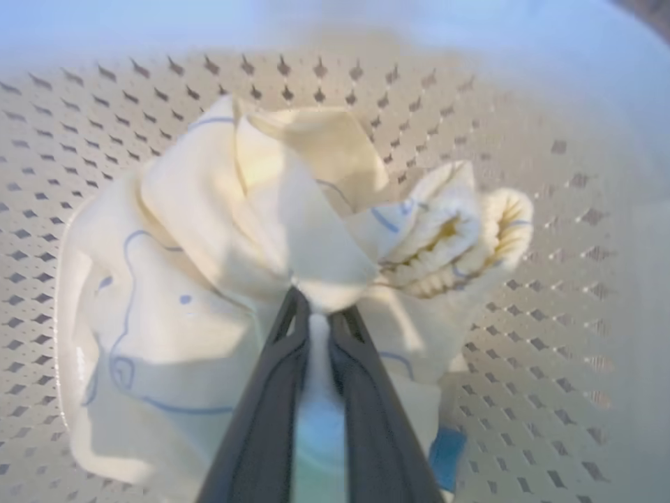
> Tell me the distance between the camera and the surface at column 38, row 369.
about 18.6 cm
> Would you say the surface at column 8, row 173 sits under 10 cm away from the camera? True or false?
false
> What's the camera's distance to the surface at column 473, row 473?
about 22.3 cm
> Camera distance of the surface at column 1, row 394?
about 17.5 cm
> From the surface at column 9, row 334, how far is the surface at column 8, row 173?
about 9.3 cm
